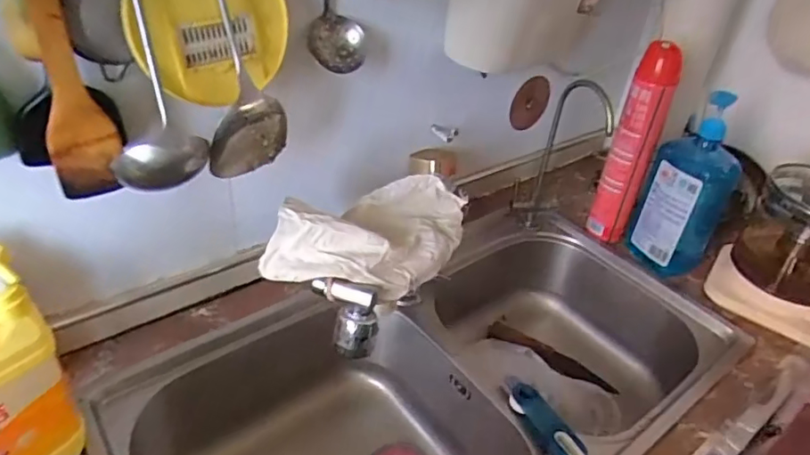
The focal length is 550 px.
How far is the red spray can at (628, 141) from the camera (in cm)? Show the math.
Endpoints: (669, 41), (602, 242)
Real size ≈ 33.3 cm
Size in the image = √((669 - 602)² + (242 - 41)²) = 212 px
Distance = focal length × real size / size in the image = 550 × 33.3 / 212 = 86.4 cm
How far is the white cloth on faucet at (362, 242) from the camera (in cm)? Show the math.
Endpoints: (268, 241), (461, 241)
Real size ≈ 22.9 cm
Size in the image = 461 - 268 = 193 px
Distance = focal length × real size / size in the image = 550 × 22.9 / 193 = 65.3 cm
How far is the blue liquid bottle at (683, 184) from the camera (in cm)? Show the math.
Endpoints: (732, 92), (652, 270)
Real size ≈ 29.6 cm
Size in the image = √((732 - 652)² + (270 - 92)²) = 195 px
Distance = focal length × real size / size in the image = 550 × 29.6 / 195 = 83.5 cm
